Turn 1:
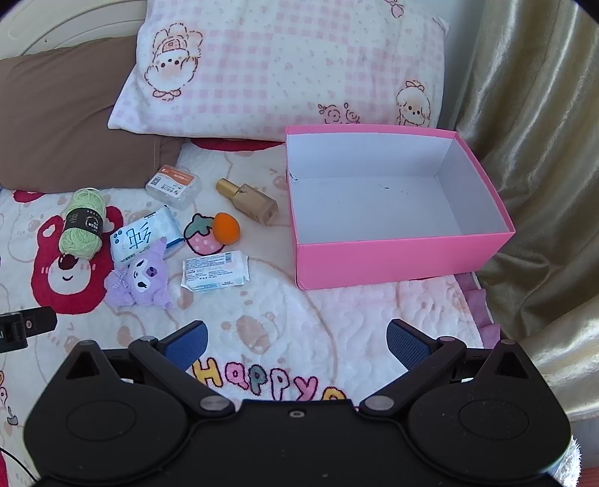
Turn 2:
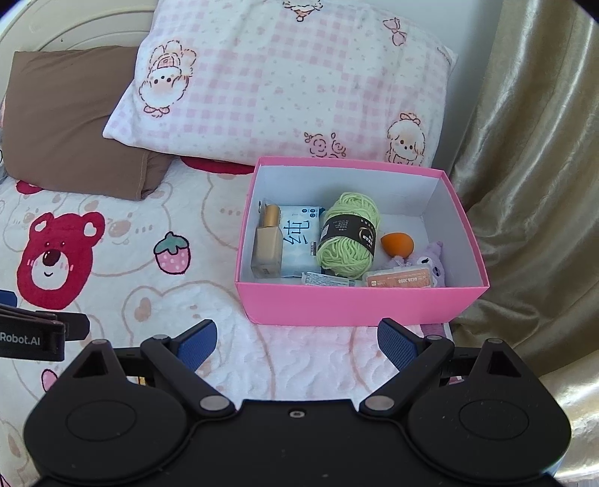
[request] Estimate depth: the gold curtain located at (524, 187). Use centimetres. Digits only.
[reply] 42.9
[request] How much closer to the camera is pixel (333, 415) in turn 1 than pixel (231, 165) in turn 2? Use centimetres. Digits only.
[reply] 45.7
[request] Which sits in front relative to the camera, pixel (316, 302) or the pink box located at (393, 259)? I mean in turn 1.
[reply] pink box located at (393, 259)
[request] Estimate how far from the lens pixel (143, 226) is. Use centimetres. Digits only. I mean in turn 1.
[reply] 39.8
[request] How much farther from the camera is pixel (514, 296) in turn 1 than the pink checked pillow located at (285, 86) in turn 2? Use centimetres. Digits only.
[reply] 9.5
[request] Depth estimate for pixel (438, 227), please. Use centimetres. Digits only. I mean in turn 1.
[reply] 41.2
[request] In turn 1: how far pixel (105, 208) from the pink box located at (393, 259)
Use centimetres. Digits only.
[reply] 47.2
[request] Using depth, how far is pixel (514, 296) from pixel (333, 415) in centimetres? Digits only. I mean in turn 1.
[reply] 71.6
